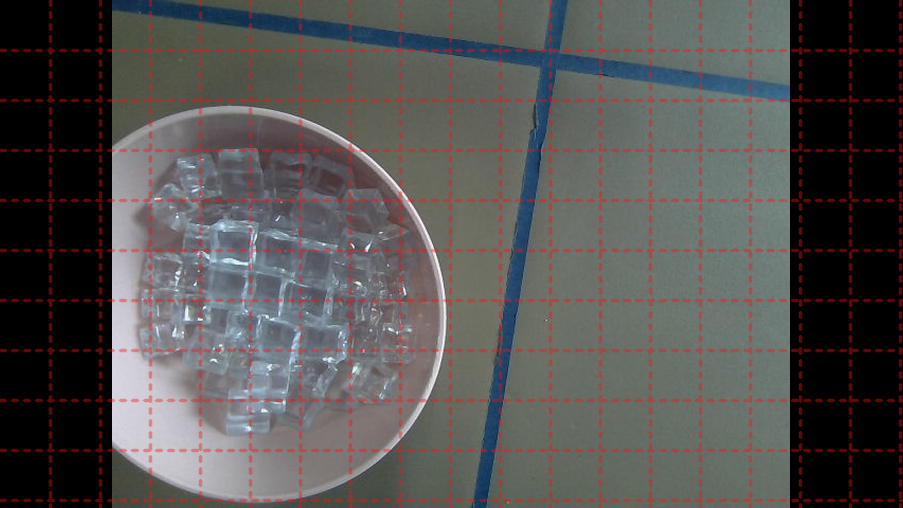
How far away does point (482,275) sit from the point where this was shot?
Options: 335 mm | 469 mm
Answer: 335 mm
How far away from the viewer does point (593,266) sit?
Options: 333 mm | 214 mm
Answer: 333 mm
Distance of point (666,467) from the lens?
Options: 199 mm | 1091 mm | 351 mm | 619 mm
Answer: 351 mm
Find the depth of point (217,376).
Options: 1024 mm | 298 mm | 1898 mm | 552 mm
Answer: 298 mm
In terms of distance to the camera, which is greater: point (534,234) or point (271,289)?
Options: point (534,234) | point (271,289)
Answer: point (534,234)
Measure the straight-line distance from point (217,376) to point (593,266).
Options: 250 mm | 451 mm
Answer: 250 mm
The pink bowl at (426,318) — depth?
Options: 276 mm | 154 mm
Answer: 276 mm
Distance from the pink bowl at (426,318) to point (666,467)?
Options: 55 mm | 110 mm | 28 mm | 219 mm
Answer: 219 mm
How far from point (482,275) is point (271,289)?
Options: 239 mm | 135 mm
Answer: 135 mm
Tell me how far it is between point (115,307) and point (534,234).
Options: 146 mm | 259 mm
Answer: 259 mm
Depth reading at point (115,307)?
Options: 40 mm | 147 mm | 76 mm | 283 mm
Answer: 283 mm
